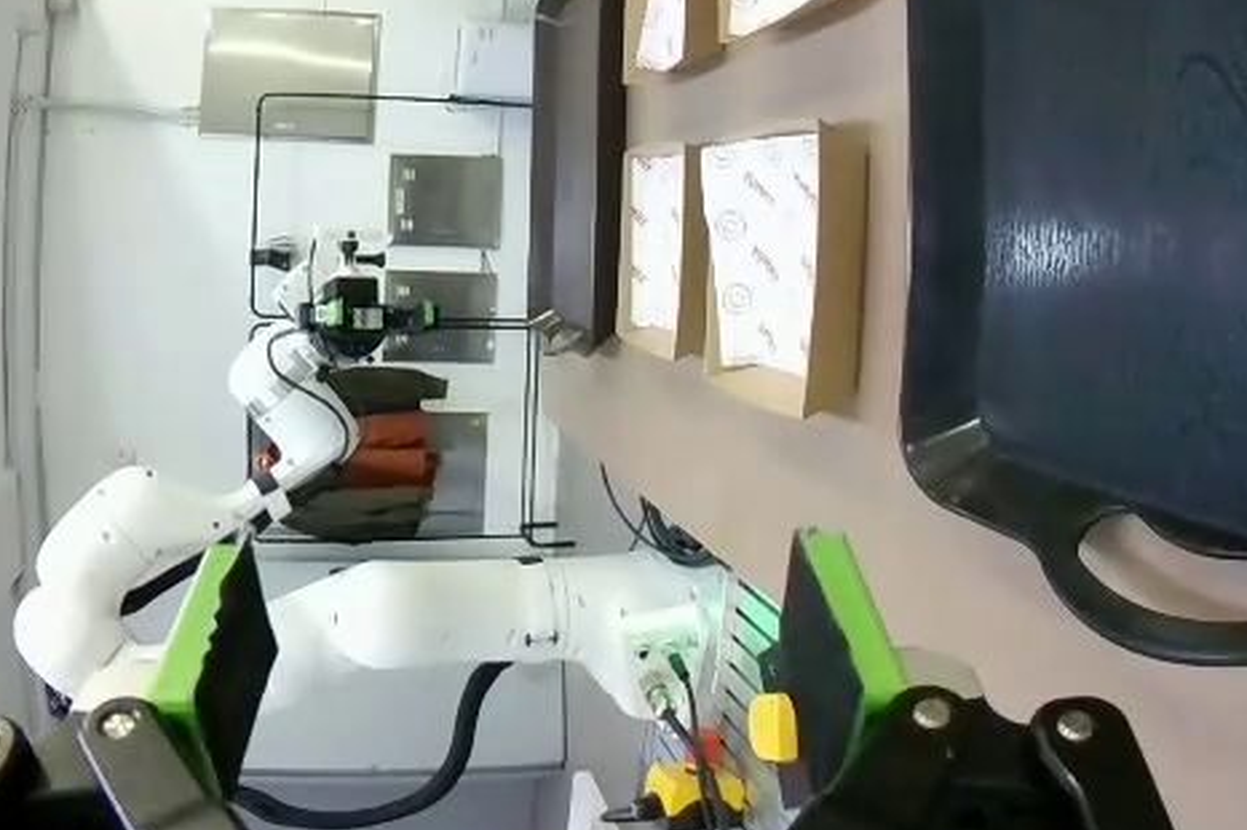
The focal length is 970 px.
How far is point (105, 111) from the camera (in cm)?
422.5
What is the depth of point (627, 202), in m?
0.75
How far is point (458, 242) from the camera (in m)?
4.48
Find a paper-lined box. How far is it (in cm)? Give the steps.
Location: (664, 239)
Endpoints: (659, 354), (669, 146)
Span in pixels = sqrt((669 - 659)^2 + (354 - 146)^2) = 208 px
True span ≈ 15.1 cm
Depth = focal length * true span / span in pixels = 970 * 15.1 / 208 = 70.4 cm
